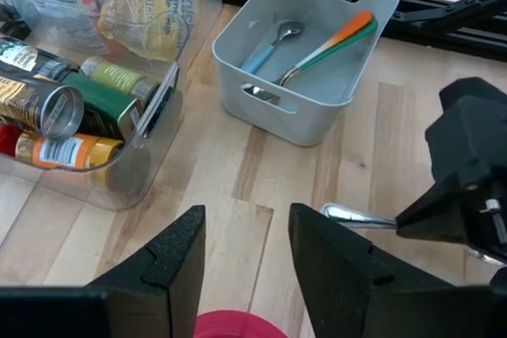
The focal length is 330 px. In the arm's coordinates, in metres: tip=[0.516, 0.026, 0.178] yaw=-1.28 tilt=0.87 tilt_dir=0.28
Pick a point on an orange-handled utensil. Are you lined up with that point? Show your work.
Orange-handled utensil: at (336, 38)
Spot straight below the gripper: (229, 295)
Error right in the image ≈ 0.126 m
Error up in the image ≈ 0.275 m
Image right, in the arm's axes = (cos(yaw), sin(yaw)) = (cos(-1.28), sin(-1.28)) = (0.287, -0.958)
Image up, in the arm's axes = (-sin(yaw), cos(yaw)) = (0.958, 0.287)
Move = error right × image right + error up × image up = 0.126 × (0.287, -0.958) + 0.275 × (0.958, 0.287) = (0.300, -0.042) m
Target = tip + move = (0.516, 0.026) + (0.300, -0.042) = (0.816, -0.016) m
Distance to move = √(0.300² + (-0.042)²) = 0.303 m
Lined up (within 0.02 m)? 0.303 ≥ 0.02, so no
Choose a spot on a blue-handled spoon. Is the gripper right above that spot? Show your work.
Blue-handled spoon: at (271, 45)
Spot straight below the gripper: (229, 295)
Error right in the image ≈ 0.056 m
Error up in the image ≈ 0.287 m
Image right, in the arm's axes = (cos(yaw), sin(yaw)) = (cos(-1.28), sin(-1.28)) = (0.287, -0.958)
Image up, in the arm's axes = (-sin(yaw), cos(yaw)) = (0.958, 0.287)
Move = error right × image right + error up × image up = 0.056 × (0.287, -0.958) + 0.287 × (0.958, 0.287) = (0.291, 0.029) m
Target = tip + move = (0.516, 0.026) + (0.291, 0.029) = (0.807, 0.055) m
Distance to move = √(0.291² + 0.029²) = 0.292 m
Lined up (within 0.02 m)? 0.292 ≥ 0.02, so no
